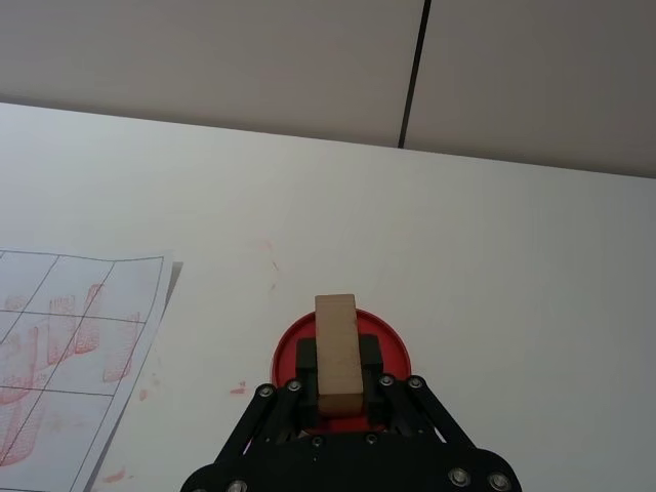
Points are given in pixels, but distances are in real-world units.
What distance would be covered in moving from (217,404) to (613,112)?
324 mm

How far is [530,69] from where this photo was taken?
27.5 centimetres

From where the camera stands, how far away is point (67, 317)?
219 mm

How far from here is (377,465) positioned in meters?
0.102

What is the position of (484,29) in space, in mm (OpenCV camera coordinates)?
(103, -142, 261)

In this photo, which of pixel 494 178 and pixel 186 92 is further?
pixel 186 92

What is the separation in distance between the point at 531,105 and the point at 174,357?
11.55 inches

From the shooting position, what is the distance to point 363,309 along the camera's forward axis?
23.6 centimetres

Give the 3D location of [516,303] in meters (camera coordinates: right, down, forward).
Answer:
(0.113, 0.034, 0.240)

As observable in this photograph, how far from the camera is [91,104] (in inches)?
13.89

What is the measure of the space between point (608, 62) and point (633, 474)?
0.243 m

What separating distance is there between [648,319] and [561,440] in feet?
0.338

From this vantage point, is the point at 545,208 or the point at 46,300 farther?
the point at 545,208

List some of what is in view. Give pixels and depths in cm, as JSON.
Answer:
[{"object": "stamp", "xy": [338, 352], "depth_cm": 16.6}]

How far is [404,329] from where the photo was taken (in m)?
0.226

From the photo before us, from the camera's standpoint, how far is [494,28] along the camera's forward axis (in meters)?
0.260

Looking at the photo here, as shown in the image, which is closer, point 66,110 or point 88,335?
point 88,335

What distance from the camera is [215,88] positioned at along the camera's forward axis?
12.82 inches
